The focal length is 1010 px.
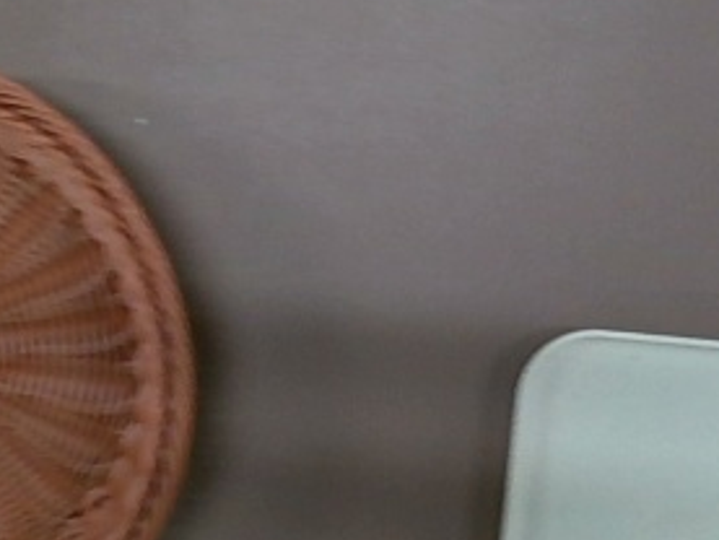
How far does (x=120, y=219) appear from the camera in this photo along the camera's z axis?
1.379ft

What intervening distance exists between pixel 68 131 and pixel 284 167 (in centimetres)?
10.3

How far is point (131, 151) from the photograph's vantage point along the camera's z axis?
1.559ft

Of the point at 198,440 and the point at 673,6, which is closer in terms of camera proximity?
the point at 673,6

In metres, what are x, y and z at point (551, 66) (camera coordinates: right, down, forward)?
(0.086, -0.092, 0.462)

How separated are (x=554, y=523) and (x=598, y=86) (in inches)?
8.07

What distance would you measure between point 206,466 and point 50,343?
0.096 m

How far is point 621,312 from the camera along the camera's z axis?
0.473 m

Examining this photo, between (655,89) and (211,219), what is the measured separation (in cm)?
21.1

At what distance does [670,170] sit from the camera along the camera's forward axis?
18.30 inches

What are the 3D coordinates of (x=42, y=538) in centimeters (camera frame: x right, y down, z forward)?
(-15.6, 13.2, 48.4)

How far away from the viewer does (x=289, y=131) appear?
471 millimetres

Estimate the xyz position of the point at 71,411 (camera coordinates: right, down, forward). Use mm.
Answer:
(-139, 68, 476)

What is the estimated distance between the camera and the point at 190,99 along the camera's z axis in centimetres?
47.1

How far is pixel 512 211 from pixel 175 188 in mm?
158

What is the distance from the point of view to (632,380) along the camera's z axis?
474mm

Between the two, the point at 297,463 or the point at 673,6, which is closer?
the point at 673,6

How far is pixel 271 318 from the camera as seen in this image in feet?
1.575

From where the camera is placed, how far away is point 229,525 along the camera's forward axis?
49.2 cm

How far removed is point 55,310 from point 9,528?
0.114m
